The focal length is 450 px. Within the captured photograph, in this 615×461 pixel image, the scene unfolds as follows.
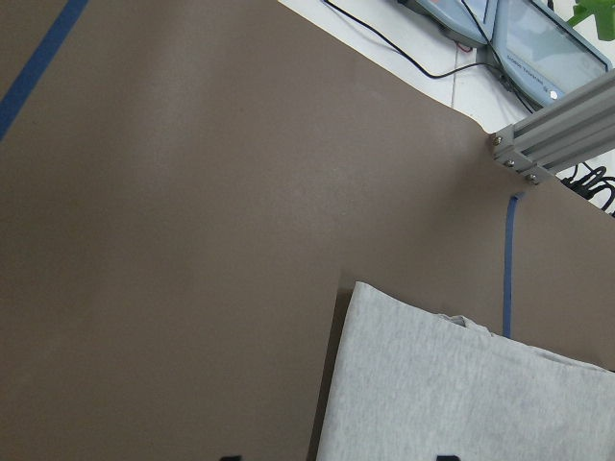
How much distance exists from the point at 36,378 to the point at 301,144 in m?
0.225

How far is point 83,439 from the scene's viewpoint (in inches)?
8.70

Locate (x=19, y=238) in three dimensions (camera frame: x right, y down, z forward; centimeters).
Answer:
(-15.1, 0.3, 23.3)

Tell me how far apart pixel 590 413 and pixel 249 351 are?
1.106ft

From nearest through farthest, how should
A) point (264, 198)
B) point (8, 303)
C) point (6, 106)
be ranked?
1. point (8, 303)
2. point (6, 106)
3. point (264, 198)

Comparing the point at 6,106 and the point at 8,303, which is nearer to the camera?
the point at 8,303

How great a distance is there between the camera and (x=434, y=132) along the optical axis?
0.420 metres

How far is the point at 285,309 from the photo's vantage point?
295mm

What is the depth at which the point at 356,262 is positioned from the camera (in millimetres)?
333

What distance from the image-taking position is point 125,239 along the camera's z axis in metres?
0.258

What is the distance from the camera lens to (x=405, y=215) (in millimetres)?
371

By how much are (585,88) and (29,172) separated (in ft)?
1.378

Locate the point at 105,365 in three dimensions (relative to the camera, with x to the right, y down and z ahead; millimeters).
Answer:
(-107, 70, 235)

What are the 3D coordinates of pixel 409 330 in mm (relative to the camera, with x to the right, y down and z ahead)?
(75, 72, 328)

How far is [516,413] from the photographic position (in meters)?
0.362

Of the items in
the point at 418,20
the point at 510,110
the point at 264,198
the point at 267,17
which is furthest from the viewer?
the point at 510,110

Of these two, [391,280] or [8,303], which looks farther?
[391,280]

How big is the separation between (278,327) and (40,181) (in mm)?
161

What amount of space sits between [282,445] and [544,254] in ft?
1.074

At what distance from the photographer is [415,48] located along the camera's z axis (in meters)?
0.618

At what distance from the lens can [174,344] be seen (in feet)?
0.836

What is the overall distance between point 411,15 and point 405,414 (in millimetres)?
549

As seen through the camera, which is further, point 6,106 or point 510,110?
point 510,110
